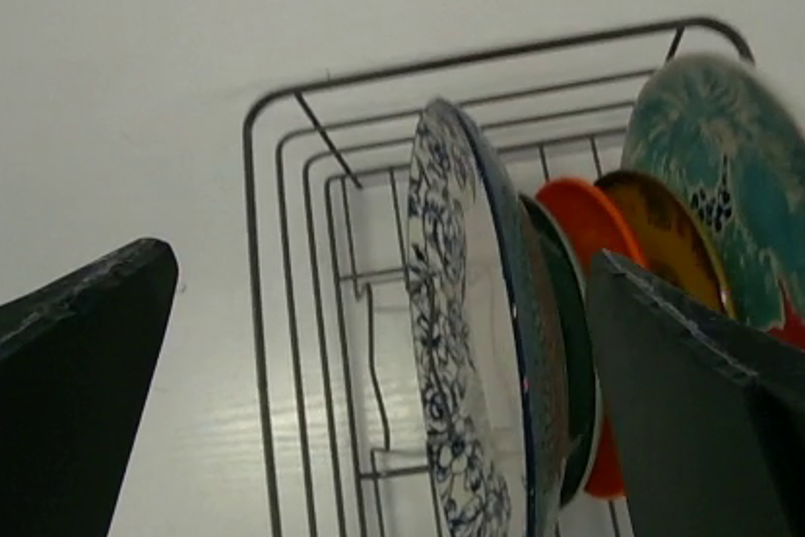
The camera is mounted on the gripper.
Sweeping your eyes across from the left edge, would the red-orange plate at <584, 225> be seen after or before the midpoint?
after

If the two vertical halves of the frame changed places, would the part of the red-orange plate at <584, 225> be found to the left of the centre line?
yes

